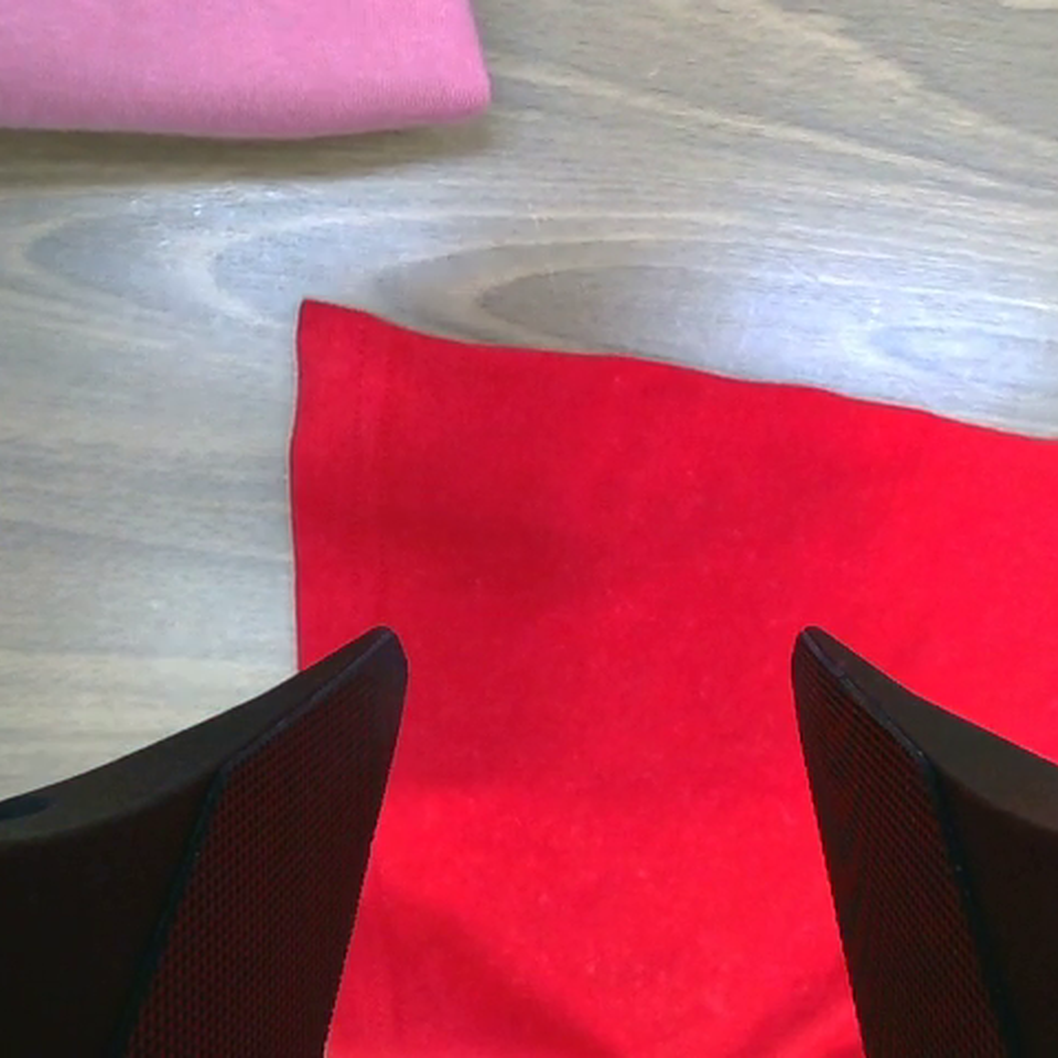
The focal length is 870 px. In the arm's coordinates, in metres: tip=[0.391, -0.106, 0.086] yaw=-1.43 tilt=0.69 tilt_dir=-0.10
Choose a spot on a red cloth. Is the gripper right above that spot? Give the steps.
Red cloth: pixel (596, 541)
Where the gripper would land: (552, 561)
Gap right in the image ≈ 0.011 m
Gap up in the image ≈ 0.005 m
Image right, in the arm's axes = (cos(yaw), sin(yaw)) = (cos(-1.43), sin(-1.43)) = (0.140, -0.990)
Image up, in the arm's axes = (-sin(yaw), cos(yaw)) = (0.990, 0.140)
Move = gap right × image right + gap up × image up = 0.011 × (0.140, -0.990) + 0.005 × (0.990, 0.140) = (0.006, -0.010) m
New position = tip + move = (0.391, -0.106) + (0.006, -0.010) = (0.397, -0.116) m
Length of the move = √(0.006² + (-0.010)²) = 0.012 m
Lined up (within 0.02 m)? 0.012 < 0.02, so yes
